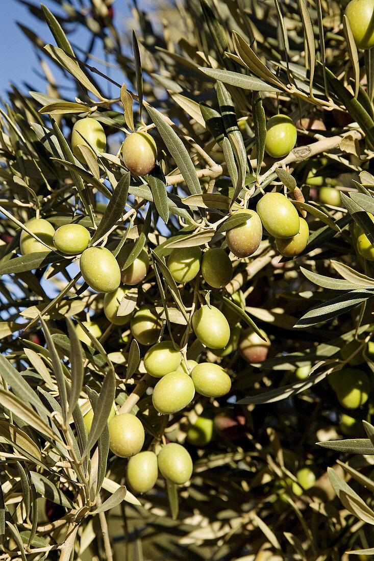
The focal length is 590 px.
Prompt: What's the distance from my viewpoint to the green olive located at (100, 269)?
A: 18.0 inches
B: 11.7 inches
Response: B

Prompt: What's the distance from my viewpoint to the narrow green leaf located at (56, 368)?
A: 10.8 inches
B: 21.2 inches
C: 5.5 inches
D: 2.8 inches
Response: A

Prompt: Width of the green olive located at (100, 269) please.
A: 0.7 inches
B: 1.2 inches
Response: A

Prompt: Tell me the actual length of the narrow green leaf located at (56, 368).
A: 9.3 inches
B: 4.3 inches
C: 2.0 inches
Response: C

